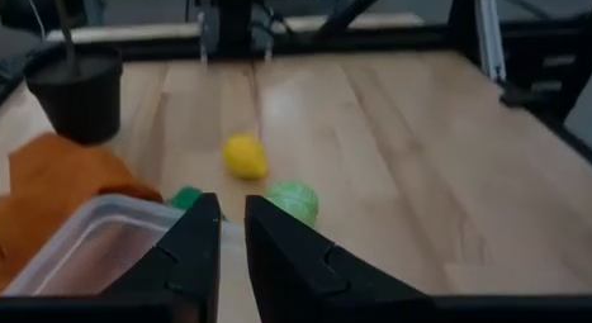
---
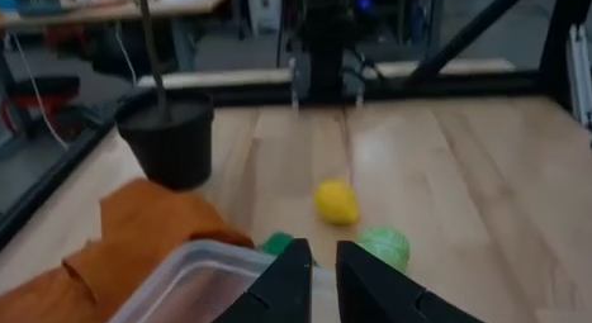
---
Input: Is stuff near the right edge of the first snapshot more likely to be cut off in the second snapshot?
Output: yes
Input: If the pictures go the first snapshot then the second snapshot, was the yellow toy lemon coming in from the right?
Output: no
